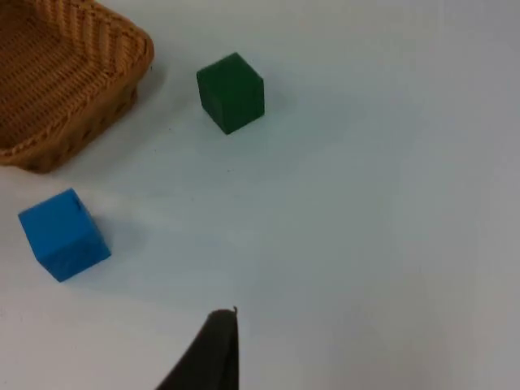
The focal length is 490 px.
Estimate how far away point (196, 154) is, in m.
0.498
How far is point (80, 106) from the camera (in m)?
0.451
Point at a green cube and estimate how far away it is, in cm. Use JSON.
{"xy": [231, 91], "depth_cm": 47.3}
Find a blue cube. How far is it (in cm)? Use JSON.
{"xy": [63, 235], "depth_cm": 39.9}
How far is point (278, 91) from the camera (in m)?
0.538
